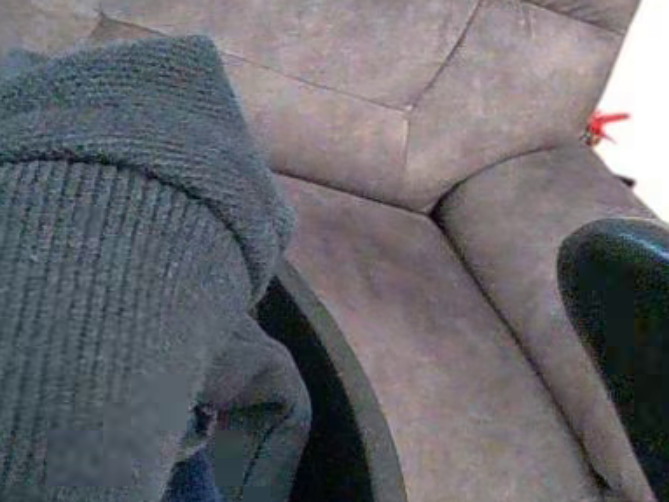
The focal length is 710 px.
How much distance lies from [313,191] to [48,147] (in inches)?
34.35

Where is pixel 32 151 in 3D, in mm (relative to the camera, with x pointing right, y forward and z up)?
(-31, 72, 10)

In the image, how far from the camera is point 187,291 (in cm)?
7.3

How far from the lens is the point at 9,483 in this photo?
5.8 cm

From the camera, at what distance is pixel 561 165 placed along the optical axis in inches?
41.28

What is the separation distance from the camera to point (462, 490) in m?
0.665

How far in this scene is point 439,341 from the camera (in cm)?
78.4

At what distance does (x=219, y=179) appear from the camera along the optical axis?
8.0 cm

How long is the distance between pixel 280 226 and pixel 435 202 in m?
0.985

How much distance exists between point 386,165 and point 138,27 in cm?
37.0

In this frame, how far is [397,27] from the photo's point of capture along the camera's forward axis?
94.6 centimetres

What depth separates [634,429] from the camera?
87mm

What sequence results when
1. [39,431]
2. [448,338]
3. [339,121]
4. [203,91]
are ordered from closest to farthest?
[39,431] → [203,91] → [448,338] → [339,121]

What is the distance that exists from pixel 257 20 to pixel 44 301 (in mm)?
863

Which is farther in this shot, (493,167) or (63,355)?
(493,167)

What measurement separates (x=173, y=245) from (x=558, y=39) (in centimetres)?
106.0

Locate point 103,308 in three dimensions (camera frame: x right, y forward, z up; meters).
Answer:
(-0.022, 0.066, -0.005)

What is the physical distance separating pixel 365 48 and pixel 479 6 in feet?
0.586

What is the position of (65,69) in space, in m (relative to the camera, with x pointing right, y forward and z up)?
(-0.031, 0.080, 0.021)

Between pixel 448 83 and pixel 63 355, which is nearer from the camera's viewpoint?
pixel 63 355

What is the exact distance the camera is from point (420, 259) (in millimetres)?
920

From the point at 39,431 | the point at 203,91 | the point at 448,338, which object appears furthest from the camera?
the point at 448,338

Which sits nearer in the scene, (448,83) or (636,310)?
(636,310)
